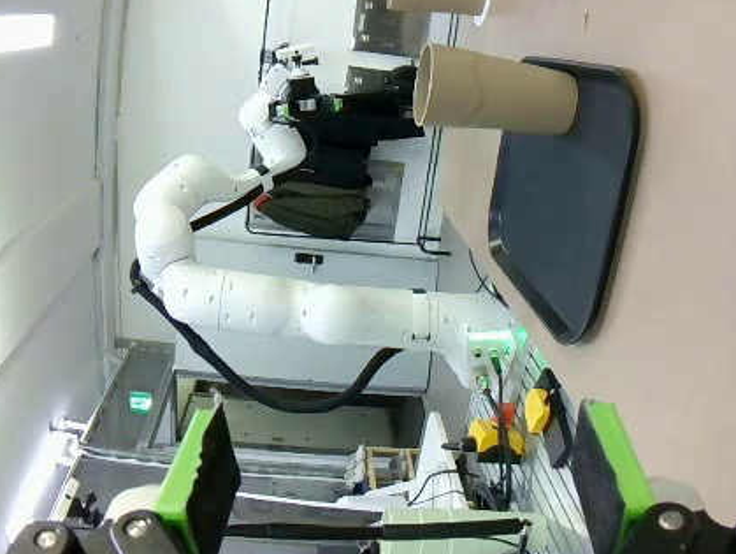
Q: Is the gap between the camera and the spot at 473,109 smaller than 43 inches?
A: yes
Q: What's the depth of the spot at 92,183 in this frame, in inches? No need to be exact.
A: Around 151 inches.
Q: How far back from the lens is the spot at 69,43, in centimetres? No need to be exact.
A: Depth: 320 centimetres.
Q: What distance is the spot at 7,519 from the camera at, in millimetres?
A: Approximately 2874 millimetres.
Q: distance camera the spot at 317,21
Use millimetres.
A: Around 4037 millimetres.
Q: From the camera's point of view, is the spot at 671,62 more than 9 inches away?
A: yes
